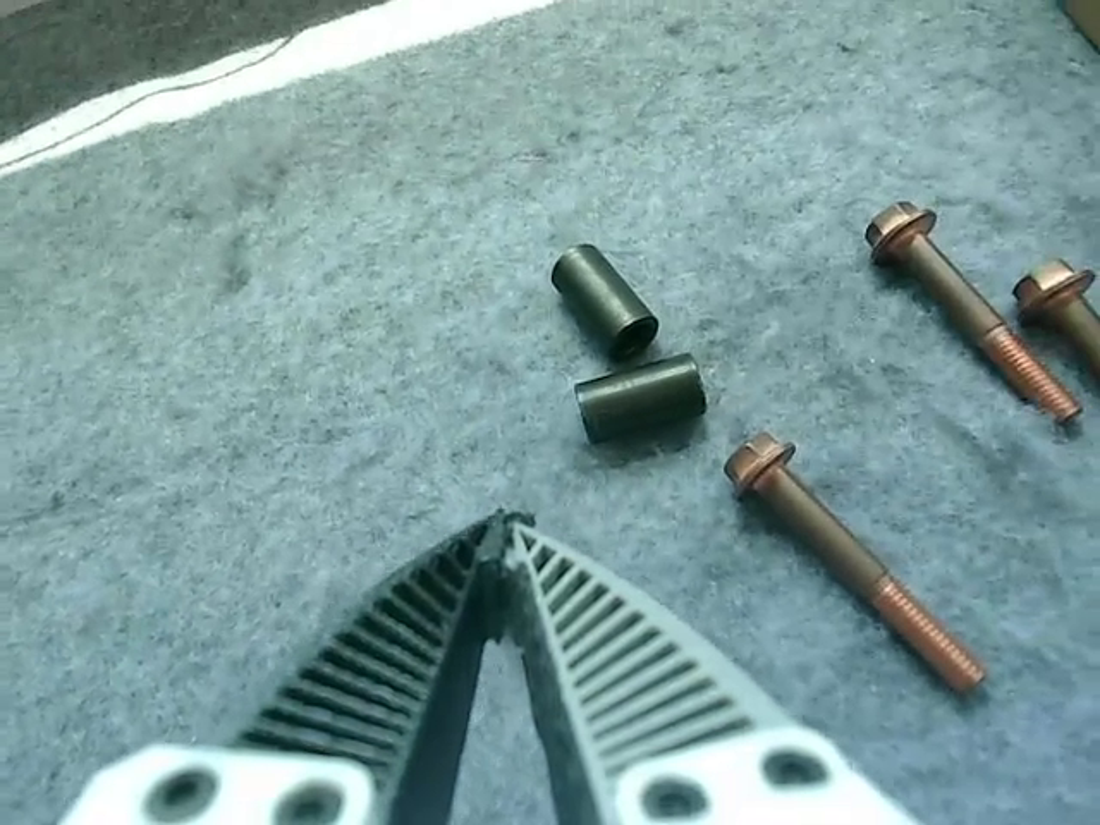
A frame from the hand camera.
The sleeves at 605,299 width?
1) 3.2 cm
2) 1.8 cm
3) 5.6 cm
2)
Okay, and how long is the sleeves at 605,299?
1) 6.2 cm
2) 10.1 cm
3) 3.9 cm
3)
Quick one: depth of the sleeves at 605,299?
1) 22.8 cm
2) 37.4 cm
1)
